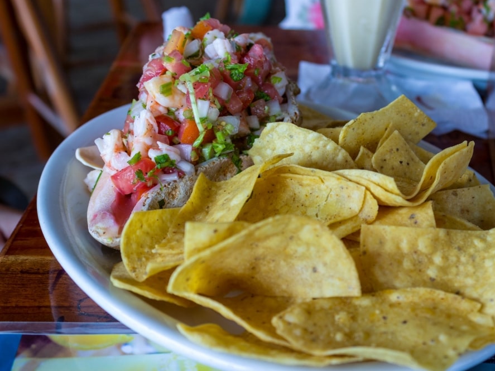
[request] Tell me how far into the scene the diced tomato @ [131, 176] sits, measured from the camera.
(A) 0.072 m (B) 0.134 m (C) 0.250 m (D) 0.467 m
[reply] (D) 0.467 m
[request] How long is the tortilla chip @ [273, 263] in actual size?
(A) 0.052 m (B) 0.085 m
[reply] (B) 0.085 m
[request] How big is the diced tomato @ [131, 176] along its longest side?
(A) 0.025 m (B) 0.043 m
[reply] (A) 0.025 m
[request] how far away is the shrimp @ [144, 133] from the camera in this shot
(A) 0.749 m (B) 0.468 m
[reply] (B) 0.468 m
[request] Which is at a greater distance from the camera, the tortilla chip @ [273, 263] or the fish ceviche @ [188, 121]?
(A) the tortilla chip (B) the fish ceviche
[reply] (B) the fish ceviche
